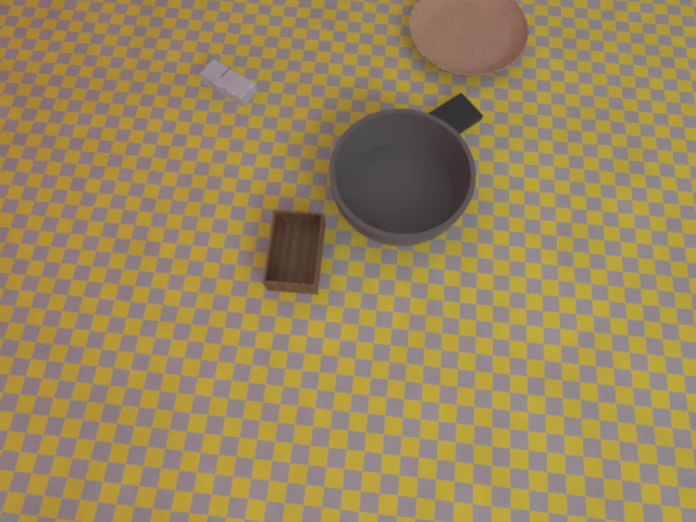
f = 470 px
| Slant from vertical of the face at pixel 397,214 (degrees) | 90 |
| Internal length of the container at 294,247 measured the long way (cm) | 7.0 |
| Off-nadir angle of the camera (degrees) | 19 |
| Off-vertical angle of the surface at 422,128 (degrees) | 9 |
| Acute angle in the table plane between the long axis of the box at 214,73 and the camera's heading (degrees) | 55 |
